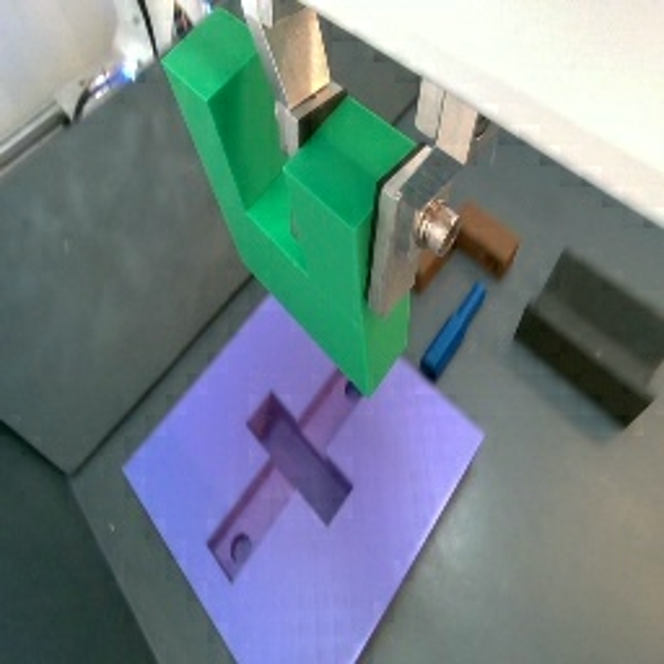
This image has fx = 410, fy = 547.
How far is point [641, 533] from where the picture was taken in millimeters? 351 mm
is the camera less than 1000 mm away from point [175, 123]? yes
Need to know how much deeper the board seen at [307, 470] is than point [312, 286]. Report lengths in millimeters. 218 mm
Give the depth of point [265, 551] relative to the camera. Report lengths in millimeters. 327 mm
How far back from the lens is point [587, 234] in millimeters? 484 mm
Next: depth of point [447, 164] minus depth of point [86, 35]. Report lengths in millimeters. -644 mm
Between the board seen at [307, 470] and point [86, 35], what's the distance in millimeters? 767 mm
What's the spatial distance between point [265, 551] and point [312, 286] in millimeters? 217 mm
